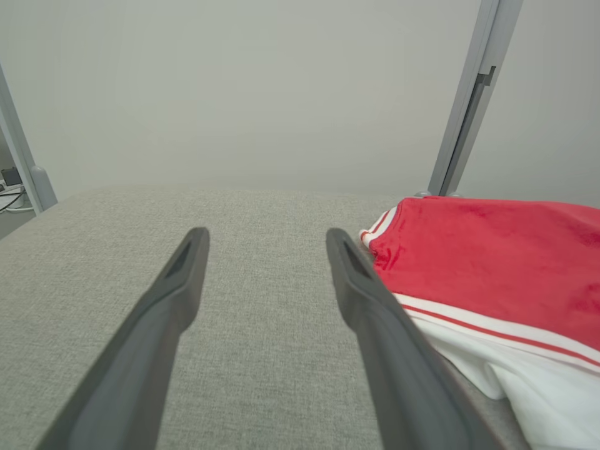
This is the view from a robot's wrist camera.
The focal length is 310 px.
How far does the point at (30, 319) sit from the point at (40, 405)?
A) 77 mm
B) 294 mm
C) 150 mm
A)

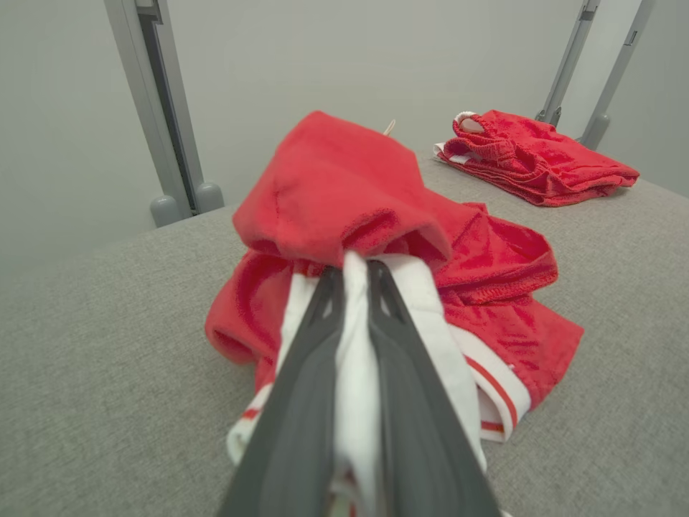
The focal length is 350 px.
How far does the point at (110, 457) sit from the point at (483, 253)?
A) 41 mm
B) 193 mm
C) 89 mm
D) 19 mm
B)

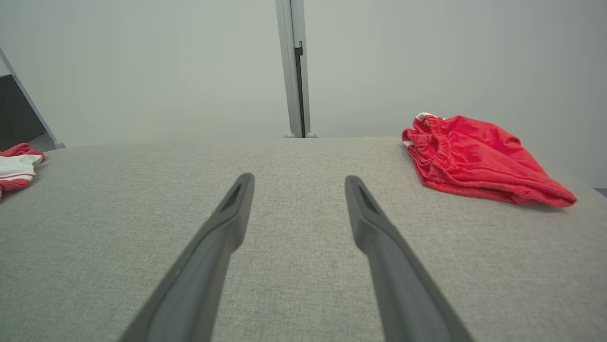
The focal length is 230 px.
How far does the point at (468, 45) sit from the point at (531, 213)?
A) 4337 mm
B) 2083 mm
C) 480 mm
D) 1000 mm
C)

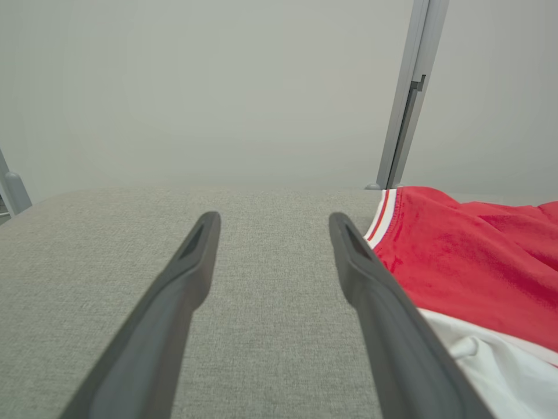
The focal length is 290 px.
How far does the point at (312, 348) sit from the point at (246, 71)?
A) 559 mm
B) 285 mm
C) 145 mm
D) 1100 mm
A)

